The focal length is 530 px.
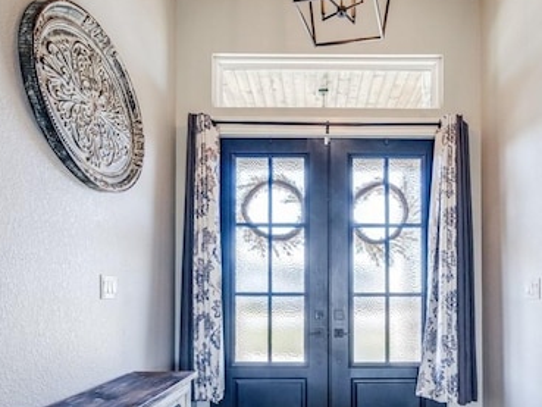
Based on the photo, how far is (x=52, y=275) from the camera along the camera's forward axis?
233 cm

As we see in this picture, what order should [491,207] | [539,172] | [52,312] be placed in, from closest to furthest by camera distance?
1. [52,312]
2. [539,172]
3. [491,207]

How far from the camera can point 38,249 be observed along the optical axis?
2.23 metres

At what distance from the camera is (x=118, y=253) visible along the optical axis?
3056 millimetres

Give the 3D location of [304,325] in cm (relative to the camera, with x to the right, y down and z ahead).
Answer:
(27, 93, 403)

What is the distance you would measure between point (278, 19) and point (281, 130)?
2.84 feet

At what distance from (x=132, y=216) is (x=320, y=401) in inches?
77.3

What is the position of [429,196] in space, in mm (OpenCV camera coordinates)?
(1228, -57, 3988)

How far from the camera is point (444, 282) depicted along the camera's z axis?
3.70m

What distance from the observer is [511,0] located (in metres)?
3.40

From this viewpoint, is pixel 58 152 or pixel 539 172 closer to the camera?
pixel 58 152

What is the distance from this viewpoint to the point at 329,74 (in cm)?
425

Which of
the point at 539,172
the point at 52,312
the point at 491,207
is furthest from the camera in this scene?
the point at 491,207

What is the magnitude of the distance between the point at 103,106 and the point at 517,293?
2618mm

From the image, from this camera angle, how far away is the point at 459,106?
4.02 metres

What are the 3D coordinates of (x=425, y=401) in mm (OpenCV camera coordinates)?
(1168, 1505, 3864)

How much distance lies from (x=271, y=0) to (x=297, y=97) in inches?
30.2

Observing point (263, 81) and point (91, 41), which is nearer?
point (91, 41)

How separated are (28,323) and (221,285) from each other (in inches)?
74.8

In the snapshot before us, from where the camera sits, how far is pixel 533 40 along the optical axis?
304 cm

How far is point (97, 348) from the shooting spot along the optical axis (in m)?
2.74

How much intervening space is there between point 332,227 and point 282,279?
56cm

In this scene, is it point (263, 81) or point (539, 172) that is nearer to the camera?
point (539, 172)
